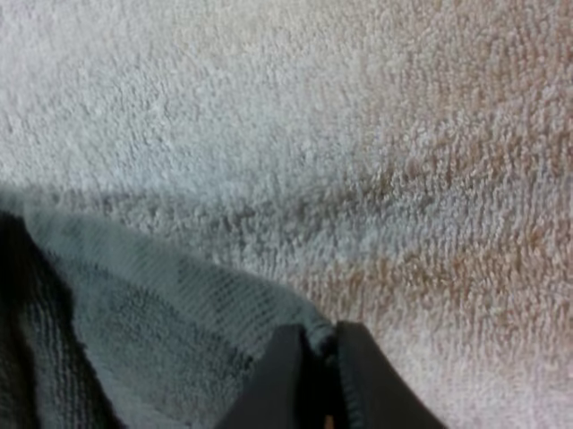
The depth of the surface at x=465, y=353 is 7 inches.
From where the picture was taken, the surface at x=162, y=106 is about 8 inches away.
From where the picture was taken, the surface at x=485, y=269 is about 6 inches away.
Behind the surface at x=473, y=134, at a greater camera distance, sits the surface at x=35, y=132, by 2 inches.
In this image, the depth of the surface at x=496, y=351 is roughly 7 inches.
Measured from the camera, the surface at x=335, y=315 is 7 inches away.
The actual distance between the surface at x=335, y=315 and the surface at x=162, y=106 is close to 4 inches.
The actual distance between the surface at x=35, y=132 and the surface at x=465, y=353 is close to 7 inches.
